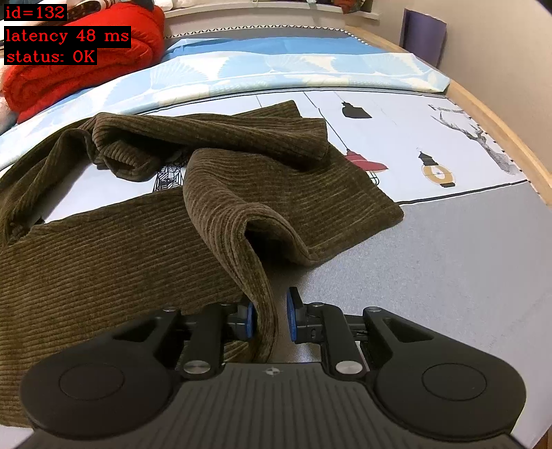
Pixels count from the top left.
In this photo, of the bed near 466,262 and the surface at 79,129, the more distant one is the surface at 79,129.
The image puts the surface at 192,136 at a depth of 24.0 centimeters.
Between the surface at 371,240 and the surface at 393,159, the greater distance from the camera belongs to the surface at 393,159.
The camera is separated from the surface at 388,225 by 24.8 centimeters.
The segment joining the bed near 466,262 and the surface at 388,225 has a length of 10.2 centimeters.
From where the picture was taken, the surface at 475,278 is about 21.0 centimeters away.
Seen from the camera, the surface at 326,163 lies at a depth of 27.5 centimeters.
